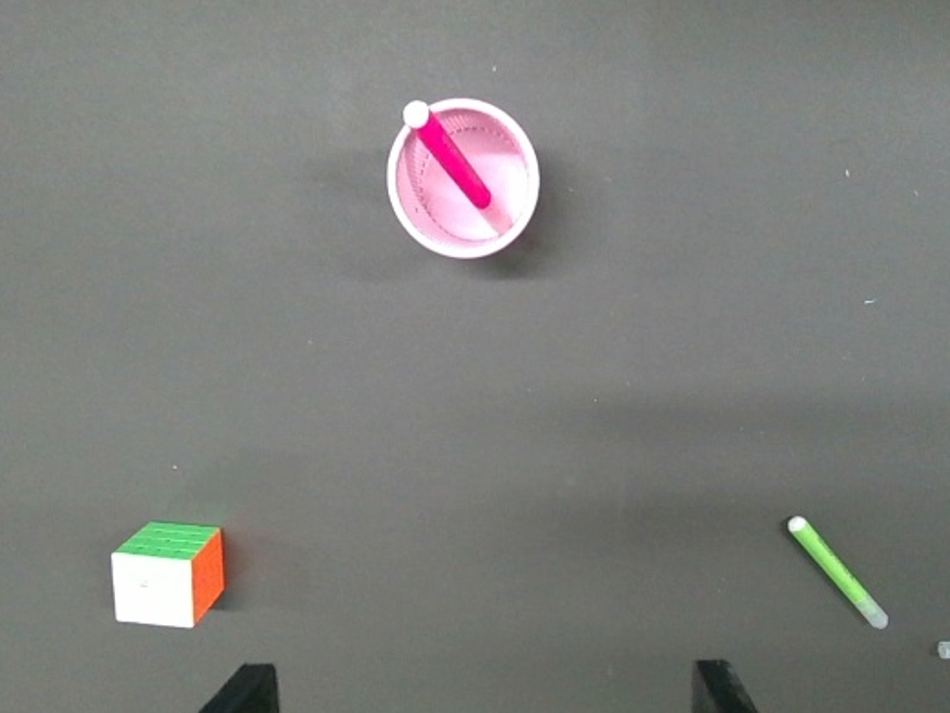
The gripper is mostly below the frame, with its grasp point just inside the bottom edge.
> How far does the hand have to reach forward to get level with the pink cup, in centimetres?
The axial distance from the jaws to the pink cup is 35.9 cm.
> In the end effector's frame, where vertically is the pink cup compared with the gripper's line of pointing, in centimetres?
In the end effector frame, the vertical misalignment between the approach axis and the pink cup is 21.9 cm up.
